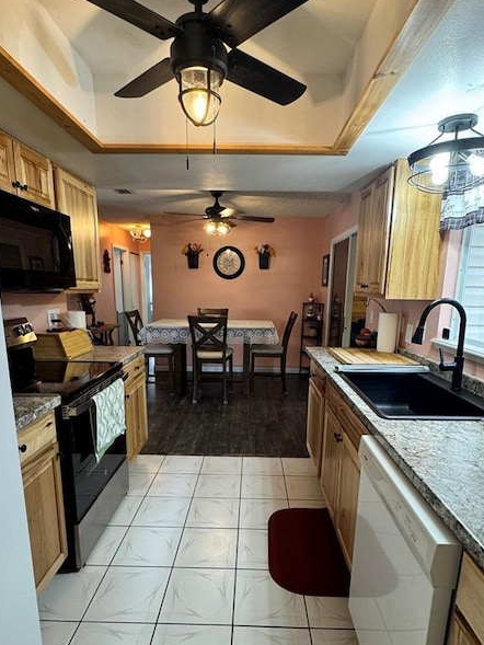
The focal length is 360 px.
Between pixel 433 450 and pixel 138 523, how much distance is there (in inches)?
69.1

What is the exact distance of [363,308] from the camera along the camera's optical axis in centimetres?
422

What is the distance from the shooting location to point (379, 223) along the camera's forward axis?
8.50ft

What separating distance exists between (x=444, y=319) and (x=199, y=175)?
80.5 inches

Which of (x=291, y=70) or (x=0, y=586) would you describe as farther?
(x=291, y=70)

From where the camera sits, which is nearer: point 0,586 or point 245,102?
point 0,586

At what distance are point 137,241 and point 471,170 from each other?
23.0 ft

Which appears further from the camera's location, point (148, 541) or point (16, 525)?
point (148, 541)

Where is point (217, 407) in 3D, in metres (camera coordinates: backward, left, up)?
(-4.09, 0.28, -1.02)

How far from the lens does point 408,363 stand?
2267mm

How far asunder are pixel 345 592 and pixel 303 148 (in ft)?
7.95

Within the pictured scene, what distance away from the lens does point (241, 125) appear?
7.62 feet

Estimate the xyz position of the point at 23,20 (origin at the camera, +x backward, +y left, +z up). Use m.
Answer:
(-1.71, 0.92, 1.25)

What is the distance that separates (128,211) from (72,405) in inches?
172

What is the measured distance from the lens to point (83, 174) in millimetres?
2948

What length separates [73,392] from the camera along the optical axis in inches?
65.5

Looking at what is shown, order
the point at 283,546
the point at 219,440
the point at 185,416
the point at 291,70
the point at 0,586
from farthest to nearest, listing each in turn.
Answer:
the point at 185,416 > the point at 219,440 > the point at 291,70 > the point at 283,546 > the point at 0,586

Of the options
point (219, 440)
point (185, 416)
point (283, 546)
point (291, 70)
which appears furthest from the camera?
point (185, 416)

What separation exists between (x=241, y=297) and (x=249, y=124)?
3645mm

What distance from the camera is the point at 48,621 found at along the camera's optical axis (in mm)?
1407

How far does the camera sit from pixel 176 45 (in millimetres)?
1495

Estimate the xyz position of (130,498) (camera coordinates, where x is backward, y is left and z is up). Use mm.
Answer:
(-2298, 744, -1196)

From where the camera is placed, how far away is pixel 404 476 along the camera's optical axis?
1.00 meters
